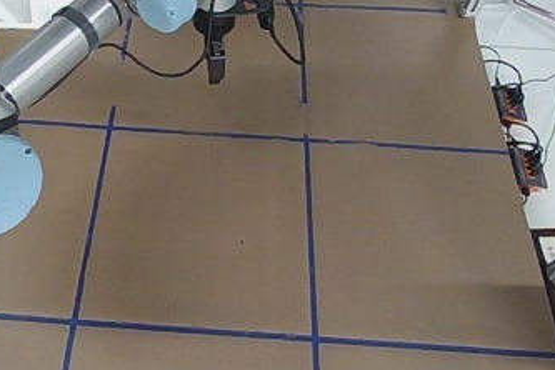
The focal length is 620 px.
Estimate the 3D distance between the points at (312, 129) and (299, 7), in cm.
36.0
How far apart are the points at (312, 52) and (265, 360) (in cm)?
70.3
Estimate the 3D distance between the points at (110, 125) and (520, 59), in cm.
101.5
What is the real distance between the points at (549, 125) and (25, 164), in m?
1.208
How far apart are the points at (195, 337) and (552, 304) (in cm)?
61.2
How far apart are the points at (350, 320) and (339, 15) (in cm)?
73.9
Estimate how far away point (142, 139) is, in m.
1.236
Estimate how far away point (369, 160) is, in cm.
121.2
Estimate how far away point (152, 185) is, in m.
1.175
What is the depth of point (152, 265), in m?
1.080
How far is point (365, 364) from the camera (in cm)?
98.3
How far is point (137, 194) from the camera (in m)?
1.163
